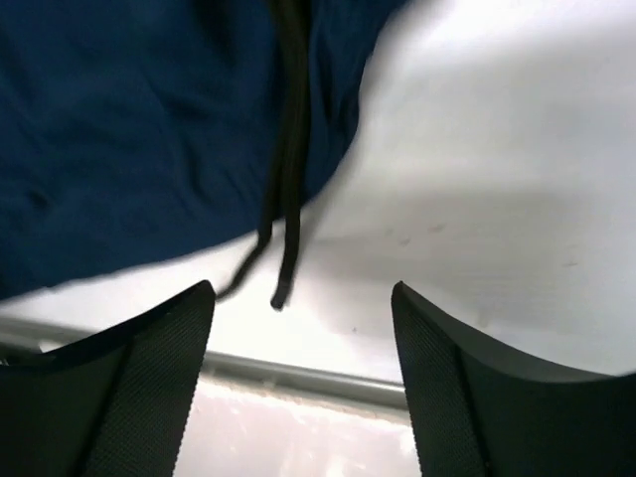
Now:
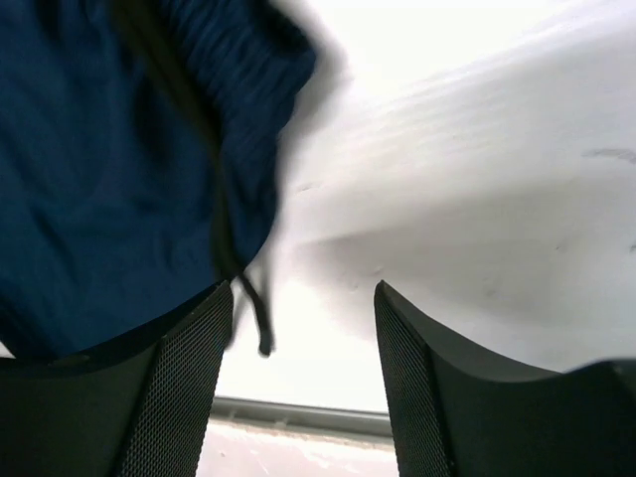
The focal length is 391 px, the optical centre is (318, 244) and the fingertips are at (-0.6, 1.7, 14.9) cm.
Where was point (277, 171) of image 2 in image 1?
[365, 81]
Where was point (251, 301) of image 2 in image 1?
[284, 246]
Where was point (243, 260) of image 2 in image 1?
[306, 195]
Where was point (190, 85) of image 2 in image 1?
out of view
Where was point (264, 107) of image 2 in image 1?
out of view
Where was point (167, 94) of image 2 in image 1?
out of view
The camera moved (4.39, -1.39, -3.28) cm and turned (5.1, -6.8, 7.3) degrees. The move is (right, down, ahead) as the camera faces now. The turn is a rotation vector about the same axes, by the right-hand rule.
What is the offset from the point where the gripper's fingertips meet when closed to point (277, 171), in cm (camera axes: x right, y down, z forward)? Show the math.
Same point in image 1: (365, 81)
Lens distortion: small
With the camera's turn undone = (365, 81) rotated by (-5.1, 6.8, -7.3) degrees = (392, 110)
Shift in x = 392 - 277 = 115 px
Pixels from centre = 392 - 318 = 74 px
Depth = (focal length * move right - pixels from centre * move ahead) / shift = (391 * 4.39 - 74 * (-3.28)) / 115 = (1716.49 - (-242.72)) / 115 = 1959.21 / 115 = 17.0 cm
Right of the camera = (x - centre x) * depth / focal length = (277 - 318) * 17.0 / 391 = -1.8 cm
Down from the camera = (y - centre y) * depth / focal length = (171 - 244) * 17.0 / 391 = -3.2 cm
Offset = (right, down, depth) - fingertips = (-1.8, -3.2, 17.0) - (-0.6, 1.7, 14.9) = (-1.2, -4.9, 2.1) cm
Between the fingers? no
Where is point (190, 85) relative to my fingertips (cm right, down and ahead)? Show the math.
Same point in image 1: out of view, so can't triangulate
Estimated depth ≈ 14.2 cm
Right of the camera = (x - centre x) * depth / focal length = (190 - 318) * 14.2 / 391 = -4.6 cm
Down from the camera = (y - centre y) * depth / focal length = (85 - 244) * 14.2 / 391 = -5.8 cm
Offset = (right, down, depth) - fingertips = (-4.6, -5.8, 14.2) - (-0.6, 1.7, 14.9) = (-4.0, -7.5, -0.7) cm
Between the fingers? no
